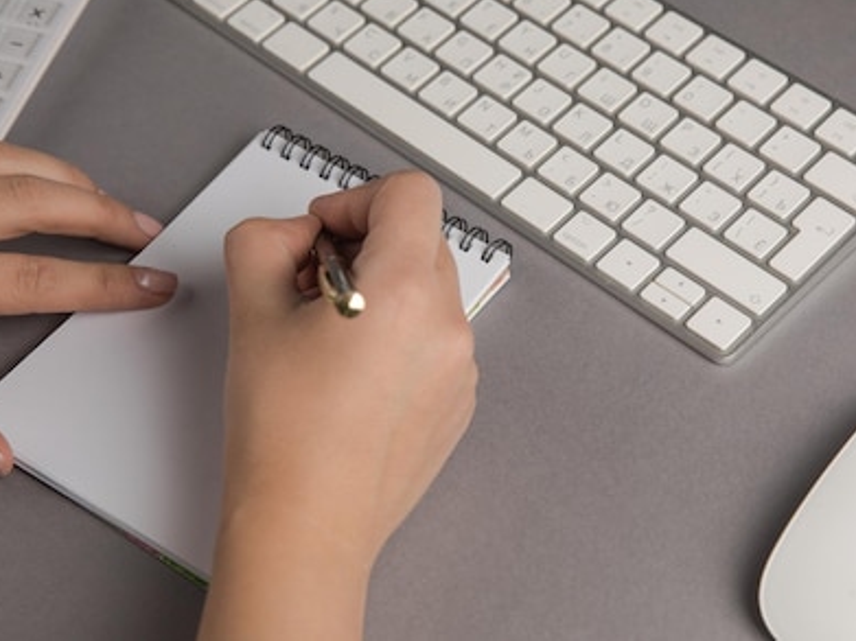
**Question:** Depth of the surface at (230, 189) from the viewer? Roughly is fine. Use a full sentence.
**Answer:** In camera coordinates, the surface at (230, 189) has a depth of 78cm.

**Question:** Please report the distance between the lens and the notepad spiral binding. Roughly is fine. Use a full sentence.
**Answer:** From the lens, the notepad spiral binding is about 78cm away.

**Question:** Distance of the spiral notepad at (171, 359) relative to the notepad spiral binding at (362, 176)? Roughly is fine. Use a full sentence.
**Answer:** Measured point to point, the notepad spiral binding at (362, 176) and the spiral notepad at (171, 359) are 9cm apart.

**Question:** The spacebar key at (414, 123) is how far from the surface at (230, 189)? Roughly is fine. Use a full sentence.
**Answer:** The straight-line distance between the surface at (230, 189) and the spacebar key at (414, 123) is 7cm.

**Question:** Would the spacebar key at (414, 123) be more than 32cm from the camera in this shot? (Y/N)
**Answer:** Y

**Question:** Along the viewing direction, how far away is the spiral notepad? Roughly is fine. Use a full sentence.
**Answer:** The range from the camera to the spiral notepad is 73cm.

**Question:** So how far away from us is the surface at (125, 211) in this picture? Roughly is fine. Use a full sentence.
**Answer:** In camera coordinates, the surface at (125, 211) has a depth of 77cm.

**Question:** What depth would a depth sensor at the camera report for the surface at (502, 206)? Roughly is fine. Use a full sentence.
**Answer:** Measured from the camera, the surface at (502, 206) is 77cm away.

